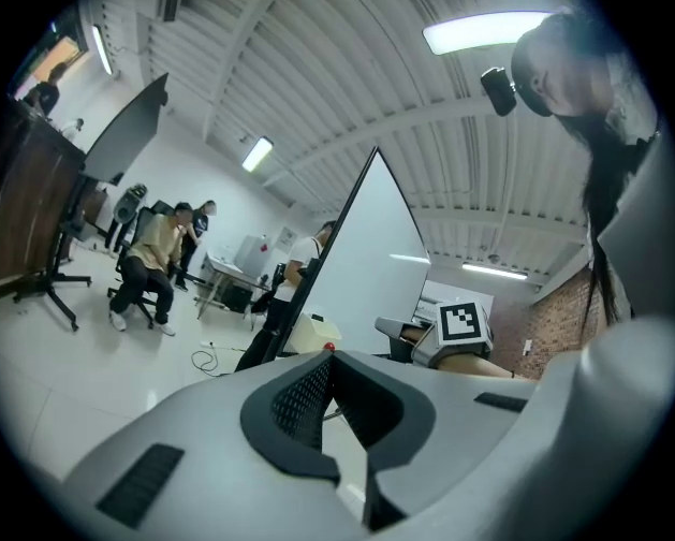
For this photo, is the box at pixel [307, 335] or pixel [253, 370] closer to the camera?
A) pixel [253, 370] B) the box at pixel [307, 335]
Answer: A
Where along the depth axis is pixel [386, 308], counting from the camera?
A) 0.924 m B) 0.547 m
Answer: A
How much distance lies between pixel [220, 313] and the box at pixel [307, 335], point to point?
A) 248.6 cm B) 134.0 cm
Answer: A
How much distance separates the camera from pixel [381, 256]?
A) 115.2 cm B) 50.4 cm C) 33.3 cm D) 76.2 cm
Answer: D
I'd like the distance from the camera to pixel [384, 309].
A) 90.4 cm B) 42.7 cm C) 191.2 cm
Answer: A
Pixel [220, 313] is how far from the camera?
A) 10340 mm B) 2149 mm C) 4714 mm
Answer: B
